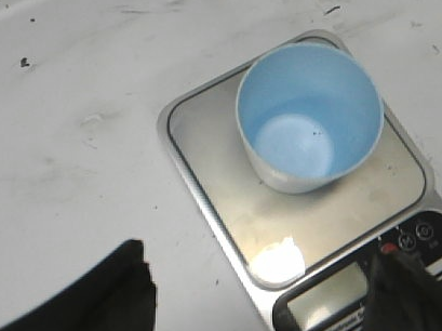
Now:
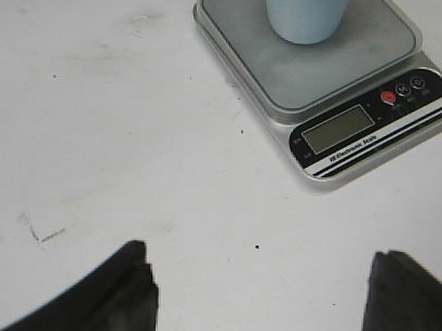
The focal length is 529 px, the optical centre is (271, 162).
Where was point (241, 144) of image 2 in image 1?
[215, 303]
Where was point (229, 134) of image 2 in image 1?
[201, 289]
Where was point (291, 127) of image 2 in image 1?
[274, 295]
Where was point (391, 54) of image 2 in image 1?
[396, 201]
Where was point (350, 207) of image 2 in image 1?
out of view
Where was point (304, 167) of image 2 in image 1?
out of view
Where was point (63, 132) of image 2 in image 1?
[1, 289]
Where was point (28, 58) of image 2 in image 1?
out of view
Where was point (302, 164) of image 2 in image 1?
out of view
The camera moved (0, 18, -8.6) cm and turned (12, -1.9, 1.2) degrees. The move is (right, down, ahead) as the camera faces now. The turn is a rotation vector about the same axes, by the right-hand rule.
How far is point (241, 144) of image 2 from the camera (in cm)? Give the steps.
In image 1: (215, 303)
Lens distortion: small
Without the rotation = (215, 303) rotated by (-12, 1.9, -1.2) degrees = (233, 431)
Shift in y = 431 - 144 = 287 px
Pixels from centre = 431 - 162 = 269 px
Depth = (focal length · move down - pixels from centre · move ahead) / shift = (529 · 18 - 269 · (-8.6)) / 287 = (9522 - (-2313.4)) / 287 = 11835.4 / 287 = 41.2 cm
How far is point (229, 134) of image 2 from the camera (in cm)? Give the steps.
In image 1: (201, 289)
Lens distortion: small
Without the rotation = (201, 289) rotated by (-12, 1.9, -1.2) degrees = (218, 415)
Shift in y = 415 - 134 = 281 px
Pixels from centre = 415 - 162 = 253 px
Depth = (focal length · move down - pixels from centre · move ahead) / shift = (529 · 18 - 253 · (-8.6)) / 281 = (9522 - (-2175.8)) / 281 = 11697.8 / 281 = 41.6 cm
